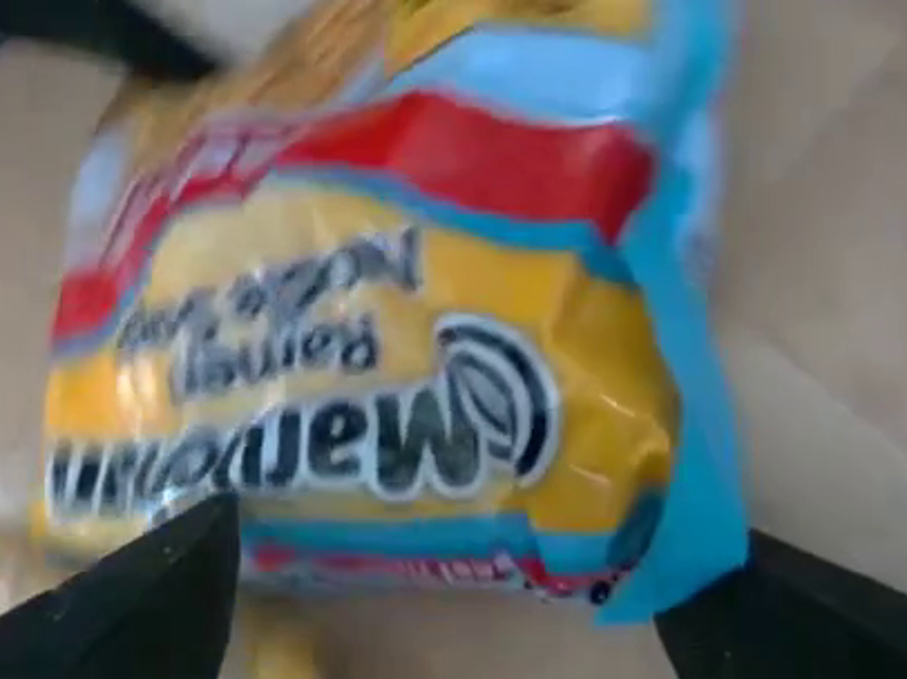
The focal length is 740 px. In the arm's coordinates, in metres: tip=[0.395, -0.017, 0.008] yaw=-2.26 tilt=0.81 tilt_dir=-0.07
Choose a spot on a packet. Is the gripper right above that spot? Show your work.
Packet: at (365, 383)
Where the gripper would land: (456, 527)
Offset right in the image ≈ -0.001 m
Offset up in the image ≈ 0.015 m
Image right, in the arm's axes = (cos(yaw), sin(yaw)) = (cos(-2.26), sin(-2.26)) = (-0.636, -0.772)
Image up, in the arm's axes = (-sin(yaw), cos(yaw)) = (0.772, -0.636)
Move = offset right × image right + offset up × image up = -0.001 × (-0.636, -0.772) + 0.015 × (0.772, -0.636) = (0.012, -0.009) m
New position = tip + move = (0.395, -0.017) + (0.012, -0.009) = (0.407, -0.026) m
Length of the move = √(0.012² + (-0.009)²) = 0.015 m
Lined up (within 0.02 m)? 0.015 < 0.02, so yes
